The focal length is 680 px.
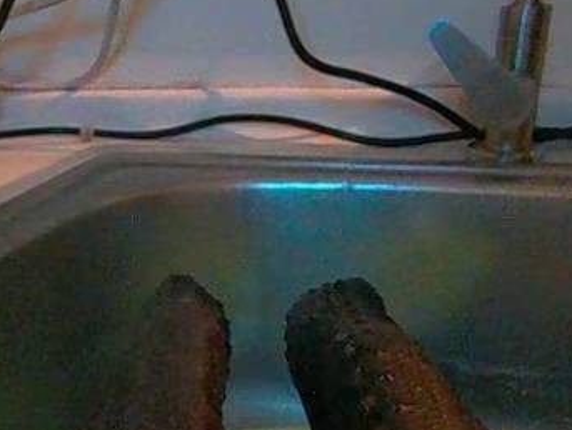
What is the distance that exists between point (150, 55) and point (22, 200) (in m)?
0.177

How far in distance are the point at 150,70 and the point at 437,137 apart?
0.696 ft

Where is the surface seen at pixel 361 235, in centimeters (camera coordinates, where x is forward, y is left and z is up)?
(40.7, -4.3, -1.3)

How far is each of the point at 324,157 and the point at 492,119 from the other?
10.1 centimetres

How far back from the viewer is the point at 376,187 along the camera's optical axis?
403mm

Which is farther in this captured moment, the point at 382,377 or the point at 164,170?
the point at 164,170

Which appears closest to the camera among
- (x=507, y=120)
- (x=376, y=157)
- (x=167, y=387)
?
(x=167, y=387)

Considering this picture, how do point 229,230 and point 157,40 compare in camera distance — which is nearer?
point 229,230

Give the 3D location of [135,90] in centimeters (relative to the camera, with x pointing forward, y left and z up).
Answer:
(50.9, 11.5, 9.4)

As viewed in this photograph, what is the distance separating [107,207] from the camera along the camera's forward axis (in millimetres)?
376

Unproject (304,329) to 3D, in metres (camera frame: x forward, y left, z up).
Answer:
(0.091, -0.002, -0.016)

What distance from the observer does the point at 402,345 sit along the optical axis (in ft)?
0.260

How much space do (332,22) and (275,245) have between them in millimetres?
154

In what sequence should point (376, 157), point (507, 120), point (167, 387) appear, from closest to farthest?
point (167, 387)
point (507, 120)
point (376, 157)

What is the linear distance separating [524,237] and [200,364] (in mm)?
347

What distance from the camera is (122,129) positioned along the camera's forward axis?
50.8 cm

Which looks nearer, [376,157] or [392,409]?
[392,409]

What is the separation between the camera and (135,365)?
2.87 inches

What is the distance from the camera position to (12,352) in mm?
296

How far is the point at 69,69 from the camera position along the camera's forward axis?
0.515 meters

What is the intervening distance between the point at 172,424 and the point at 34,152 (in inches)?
17.69

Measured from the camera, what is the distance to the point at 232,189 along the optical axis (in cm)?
40.8

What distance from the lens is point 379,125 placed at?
0.464 m
